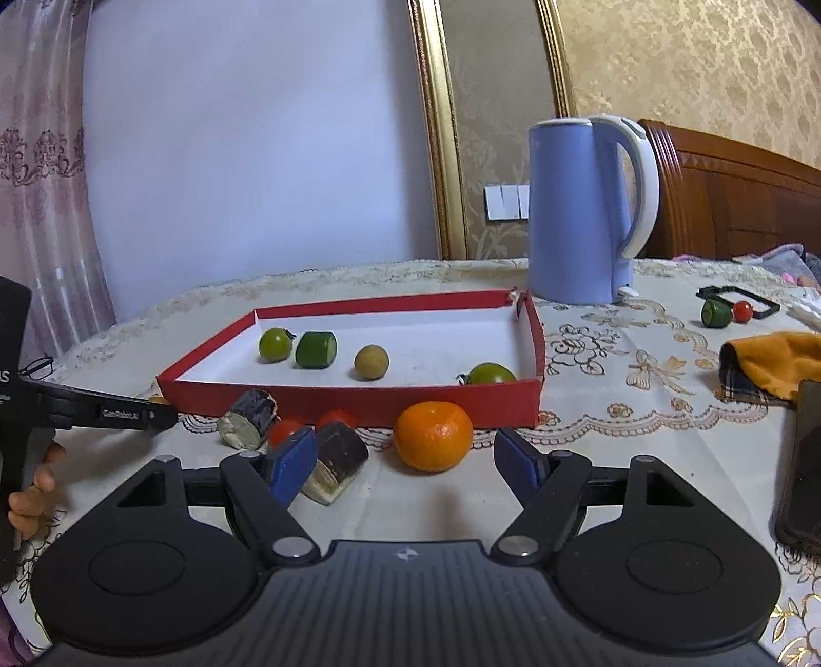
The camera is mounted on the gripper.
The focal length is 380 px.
Query: In the picture, if the orange at (434, 431) slid a little to the left, would the sideways gap between the orange at (434, 431) and the blue kettle at (583, 235) widen?
Result: yes
Query: Which would a lidar pulse from the camera bounce back from later: the blue kettle at (583, 235) or the orange at (434, 431)?
Result: the blue kettle
Query: Moving sideways, through which edge could the blue kettle at (583, 235) leave the frame after the shorter trip: right or left?
Result: right
Query: Reading the picture as a north-up map, is the orange at (434, 431) further south than the blue kettle at (583, 235)?
Result: yes
Query: Which would leave less of the scene visible when the robot holds it up to its camera, the blue kettle at (583, 235) or the orange at (434, 431)?
Result: the blue kettle
